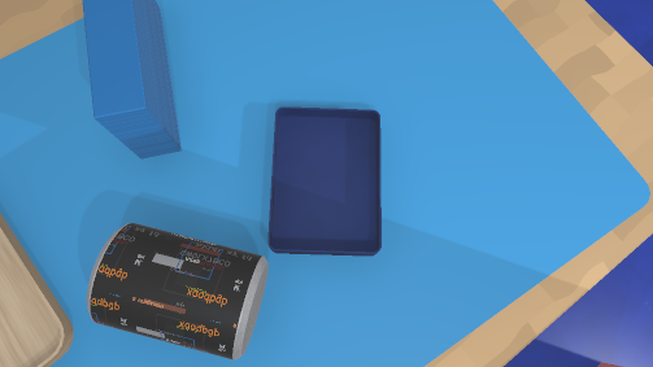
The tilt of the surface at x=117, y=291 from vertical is 73 degrees.
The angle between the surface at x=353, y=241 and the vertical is 90 degrees.
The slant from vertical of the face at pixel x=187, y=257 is 53 degrees.
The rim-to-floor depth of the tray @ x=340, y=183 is 1.8 centimetres.
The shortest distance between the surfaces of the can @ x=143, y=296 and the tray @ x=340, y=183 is 1.2 centimetres.
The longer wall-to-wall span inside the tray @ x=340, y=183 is 11.9 centimetres.
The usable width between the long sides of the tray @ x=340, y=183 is 8.7 centimetres.
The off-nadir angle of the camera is 14 degrees.
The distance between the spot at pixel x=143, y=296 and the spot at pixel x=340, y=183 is 18.0 centimetres.
